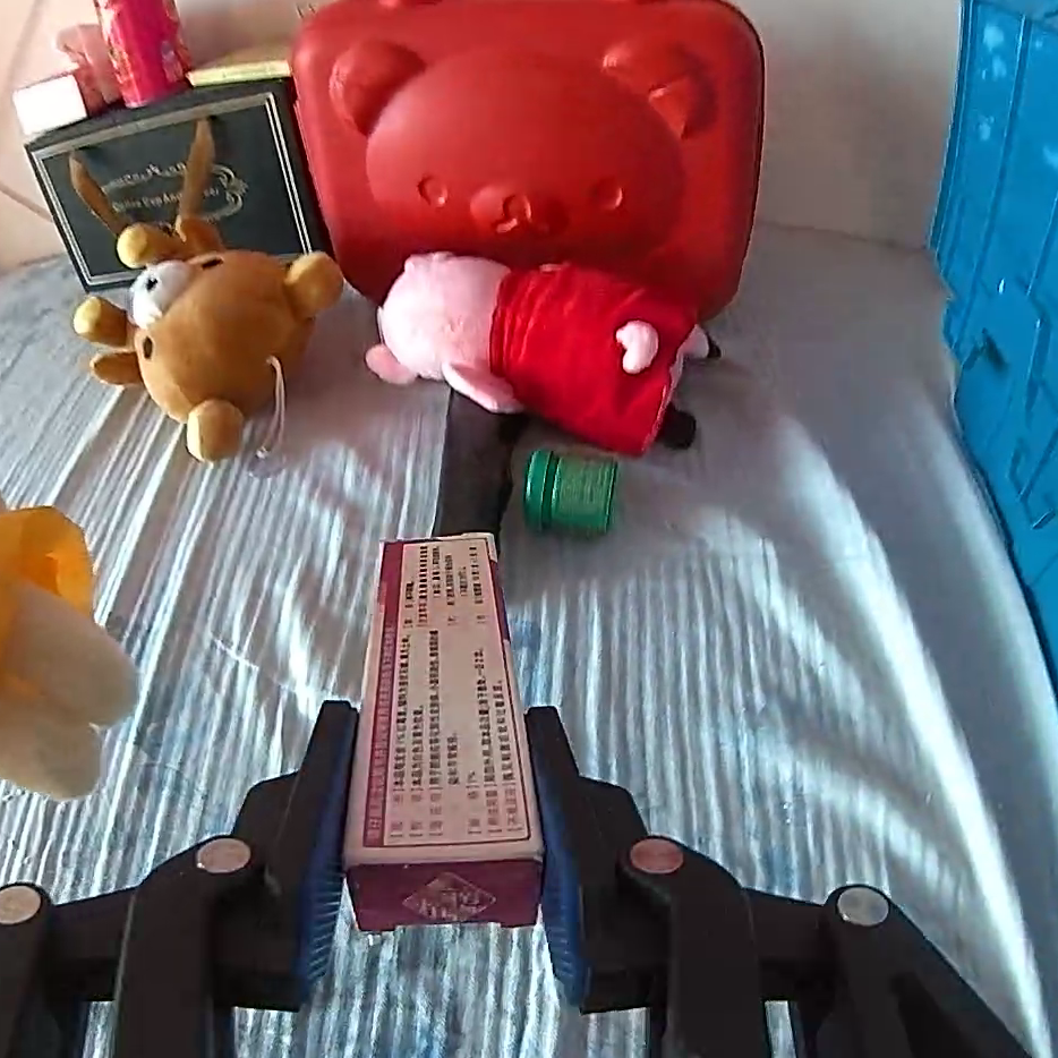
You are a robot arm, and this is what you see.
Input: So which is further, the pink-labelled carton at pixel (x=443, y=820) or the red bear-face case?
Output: the red bear-face case
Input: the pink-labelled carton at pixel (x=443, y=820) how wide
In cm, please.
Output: ~3 centimetres
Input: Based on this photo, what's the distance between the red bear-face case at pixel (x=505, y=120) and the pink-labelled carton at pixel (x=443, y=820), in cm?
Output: ~37 centimetres
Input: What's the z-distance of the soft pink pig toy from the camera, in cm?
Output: ~34 centimetres
